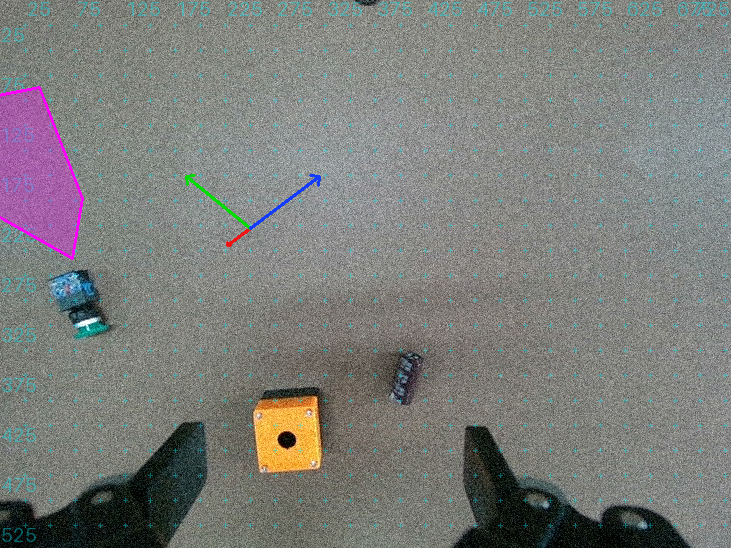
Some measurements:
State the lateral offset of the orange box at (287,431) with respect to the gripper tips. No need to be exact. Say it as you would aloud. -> left by eighty-two millimetres
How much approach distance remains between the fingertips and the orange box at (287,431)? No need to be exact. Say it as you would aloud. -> three hundred forty-four millimetres
